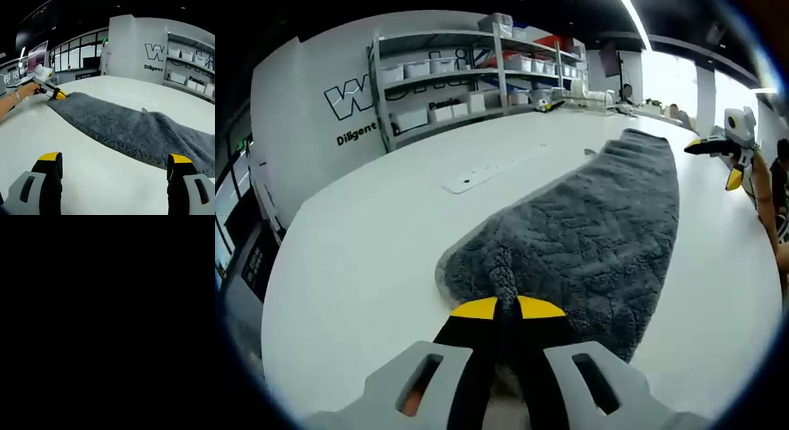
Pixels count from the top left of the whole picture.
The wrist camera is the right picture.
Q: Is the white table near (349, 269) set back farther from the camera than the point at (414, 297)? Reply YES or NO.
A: YES
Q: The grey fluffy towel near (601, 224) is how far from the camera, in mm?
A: ~165 mm
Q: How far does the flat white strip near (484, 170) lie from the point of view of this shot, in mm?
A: ~329 mm
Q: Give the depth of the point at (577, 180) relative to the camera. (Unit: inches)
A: ~9.2 in
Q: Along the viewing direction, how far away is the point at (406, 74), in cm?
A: ~142.8 cm
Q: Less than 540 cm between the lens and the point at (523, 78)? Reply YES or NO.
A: YES
